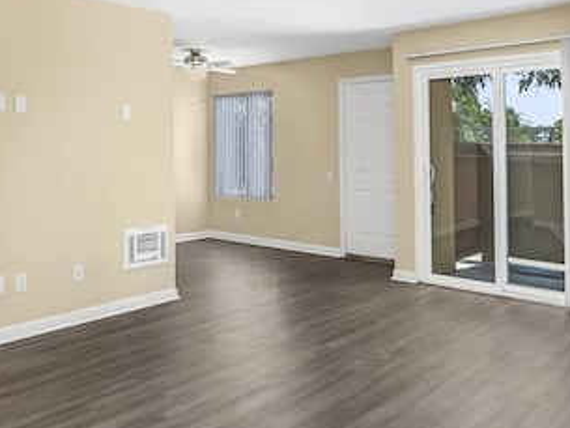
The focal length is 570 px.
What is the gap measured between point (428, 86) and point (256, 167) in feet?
10.6

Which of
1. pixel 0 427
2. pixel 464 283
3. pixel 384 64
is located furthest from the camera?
pixel 384 64

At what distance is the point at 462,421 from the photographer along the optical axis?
304 cm

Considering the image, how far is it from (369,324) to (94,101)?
9.38ft

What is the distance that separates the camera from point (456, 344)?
416 cm

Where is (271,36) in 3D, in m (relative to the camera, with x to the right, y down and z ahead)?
(-0.14, -1.95, 6.08)

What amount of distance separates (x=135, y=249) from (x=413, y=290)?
2669 mm

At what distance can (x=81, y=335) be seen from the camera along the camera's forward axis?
4398 millimetres

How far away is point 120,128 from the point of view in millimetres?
4857

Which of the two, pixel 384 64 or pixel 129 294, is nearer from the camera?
pixel 129 294

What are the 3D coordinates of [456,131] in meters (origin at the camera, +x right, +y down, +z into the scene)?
(1.72, -0.84, 5.70)

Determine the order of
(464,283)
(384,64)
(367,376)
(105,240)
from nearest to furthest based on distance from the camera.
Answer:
(367,376)
(105,240)
(464,283)
(384,64)

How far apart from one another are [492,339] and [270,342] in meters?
1.61

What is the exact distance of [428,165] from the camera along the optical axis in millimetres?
5839

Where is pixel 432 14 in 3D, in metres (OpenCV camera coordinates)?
(1.35, -1.83, 5.07)

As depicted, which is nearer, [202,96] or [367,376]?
[367,376]

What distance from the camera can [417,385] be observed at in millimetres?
3458

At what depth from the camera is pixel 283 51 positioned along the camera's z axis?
23.2ft

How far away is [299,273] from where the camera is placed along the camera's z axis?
649 centimetres

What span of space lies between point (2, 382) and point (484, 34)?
4.78 metres

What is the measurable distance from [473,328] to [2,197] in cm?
365

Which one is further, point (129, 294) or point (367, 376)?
point (129, 294)

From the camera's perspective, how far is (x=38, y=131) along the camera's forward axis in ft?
14.1
